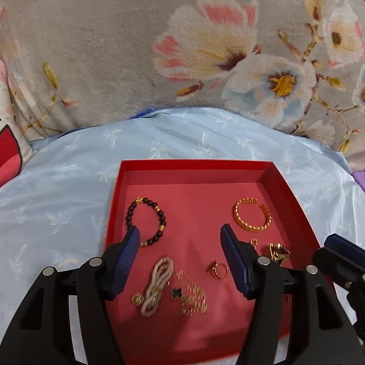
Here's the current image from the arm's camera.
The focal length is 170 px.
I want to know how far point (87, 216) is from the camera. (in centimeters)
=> 21.4
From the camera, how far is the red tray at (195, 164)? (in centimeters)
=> 25.1
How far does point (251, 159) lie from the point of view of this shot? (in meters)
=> 0.295
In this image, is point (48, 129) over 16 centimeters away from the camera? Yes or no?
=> yes
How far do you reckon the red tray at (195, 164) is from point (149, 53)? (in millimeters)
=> 213
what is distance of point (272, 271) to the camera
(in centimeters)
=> 6.5
